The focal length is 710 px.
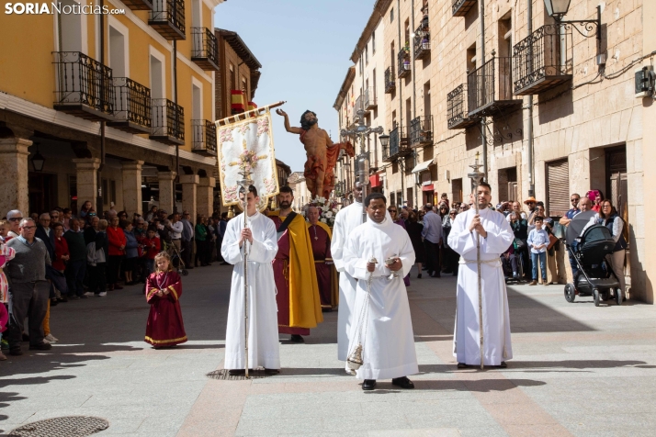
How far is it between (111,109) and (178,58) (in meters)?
7.43

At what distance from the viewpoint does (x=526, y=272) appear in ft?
46.9

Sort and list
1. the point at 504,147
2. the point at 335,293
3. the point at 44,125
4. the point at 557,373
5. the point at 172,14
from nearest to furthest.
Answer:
1. the point at 557,373
2. the point at 335,293
3. the point at 44,125
4. the point at 504,147
5. the point at 172,14

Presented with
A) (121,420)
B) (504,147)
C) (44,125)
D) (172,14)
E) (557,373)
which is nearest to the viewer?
(121,420)

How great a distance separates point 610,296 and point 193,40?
17.8 metres

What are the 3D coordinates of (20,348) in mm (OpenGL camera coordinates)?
(-3497, -1479, -8047)

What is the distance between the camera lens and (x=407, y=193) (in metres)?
30.4

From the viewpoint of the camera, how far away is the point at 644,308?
1005 centimetres

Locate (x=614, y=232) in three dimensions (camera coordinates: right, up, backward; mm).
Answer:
(4293, -214, -10609)

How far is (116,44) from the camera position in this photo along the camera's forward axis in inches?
696

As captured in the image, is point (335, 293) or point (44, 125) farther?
point (44, 125)

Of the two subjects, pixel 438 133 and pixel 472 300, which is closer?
pixel 472 300

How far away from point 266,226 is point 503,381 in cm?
265

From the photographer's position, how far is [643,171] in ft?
34.6

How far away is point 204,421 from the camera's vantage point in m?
5.10

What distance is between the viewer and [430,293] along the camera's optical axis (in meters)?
13.1

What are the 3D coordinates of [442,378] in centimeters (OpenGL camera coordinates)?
(102, -143, -631)

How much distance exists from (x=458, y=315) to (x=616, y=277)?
485 cm

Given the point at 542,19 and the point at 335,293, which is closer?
the point at 335,293

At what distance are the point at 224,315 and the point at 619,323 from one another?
565cm

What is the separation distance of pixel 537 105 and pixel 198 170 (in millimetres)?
14561

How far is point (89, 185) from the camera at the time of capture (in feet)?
52.6

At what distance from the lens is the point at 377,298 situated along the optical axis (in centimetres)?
597
